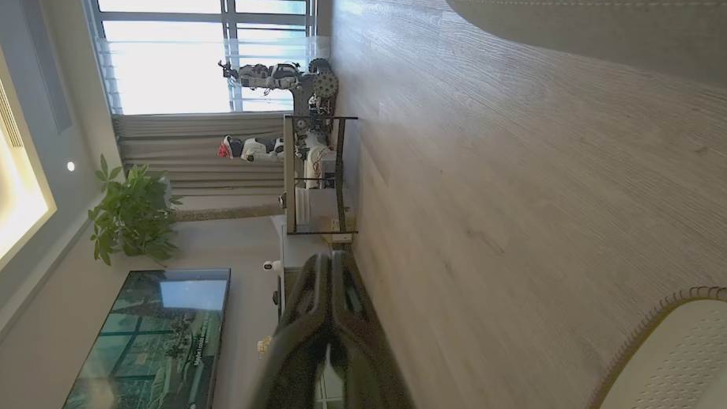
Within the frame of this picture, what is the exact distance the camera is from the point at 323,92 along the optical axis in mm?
3215

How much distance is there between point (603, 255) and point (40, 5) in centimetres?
435.4

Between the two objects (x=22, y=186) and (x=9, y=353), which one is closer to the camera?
(x=9, y=353)

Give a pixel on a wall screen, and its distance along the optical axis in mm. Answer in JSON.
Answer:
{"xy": [153, 344], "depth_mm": 2220}

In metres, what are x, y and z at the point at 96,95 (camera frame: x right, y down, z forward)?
(-2.511, -1.029, 3.465)

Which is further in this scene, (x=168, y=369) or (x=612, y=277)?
(x=168, y=369)

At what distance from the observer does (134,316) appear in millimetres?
2381

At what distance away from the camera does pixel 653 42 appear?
261 mm

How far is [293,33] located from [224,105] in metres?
0.956

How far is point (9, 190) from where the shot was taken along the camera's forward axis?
282.3 cm

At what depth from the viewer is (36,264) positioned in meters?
2.855

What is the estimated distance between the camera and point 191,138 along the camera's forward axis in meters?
3.690

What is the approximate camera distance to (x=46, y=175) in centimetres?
308.3

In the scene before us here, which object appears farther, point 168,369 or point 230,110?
point 230,110

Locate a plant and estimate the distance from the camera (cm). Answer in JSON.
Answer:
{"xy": [134, 213], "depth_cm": 289.8}

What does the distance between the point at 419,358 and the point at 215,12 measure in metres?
3.401

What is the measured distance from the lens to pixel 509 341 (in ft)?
2.950

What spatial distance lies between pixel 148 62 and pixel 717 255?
13.605ft

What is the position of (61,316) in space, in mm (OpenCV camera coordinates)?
(-2045, 764, 2474)
